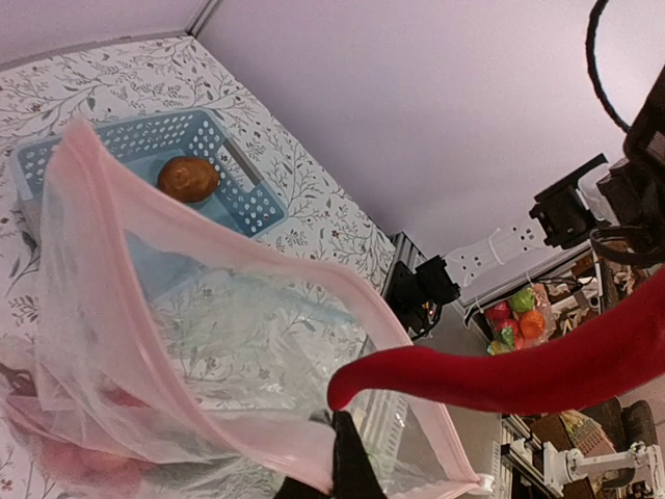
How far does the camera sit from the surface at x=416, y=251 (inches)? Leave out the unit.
34.5
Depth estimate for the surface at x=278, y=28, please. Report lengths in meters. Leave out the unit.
0.692
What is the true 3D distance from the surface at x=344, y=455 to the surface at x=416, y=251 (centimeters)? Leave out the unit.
83.7
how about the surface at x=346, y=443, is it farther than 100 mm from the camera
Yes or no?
No
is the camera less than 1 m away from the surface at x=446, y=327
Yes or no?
Yes
